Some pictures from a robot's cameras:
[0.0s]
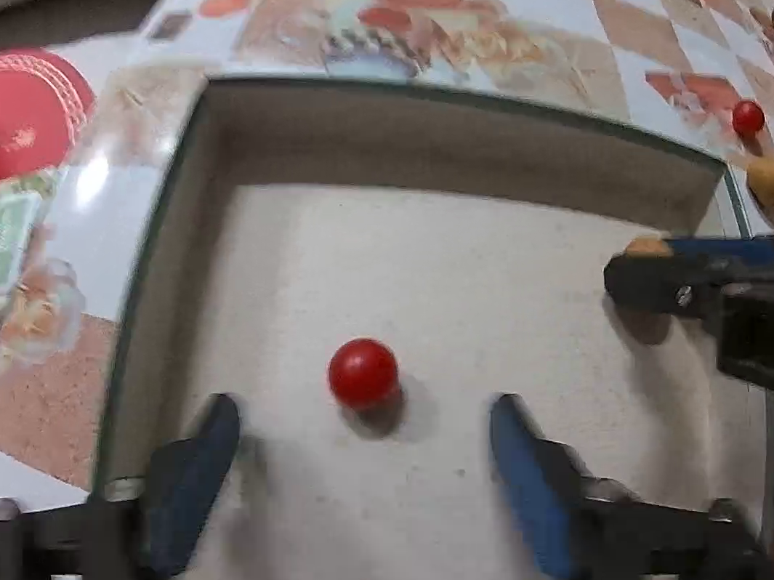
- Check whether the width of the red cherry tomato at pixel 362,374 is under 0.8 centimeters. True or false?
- false
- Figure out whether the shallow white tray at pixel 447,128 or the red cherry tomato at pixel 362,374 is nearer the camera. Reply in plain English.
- It looks like the red cherry tomato is nearer.
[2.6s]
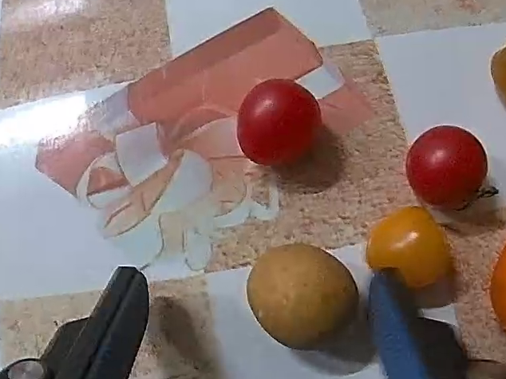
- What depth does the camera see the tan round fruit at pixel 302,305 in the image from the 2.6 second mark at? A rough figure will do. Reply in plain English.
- Roughly 11 centimeters.
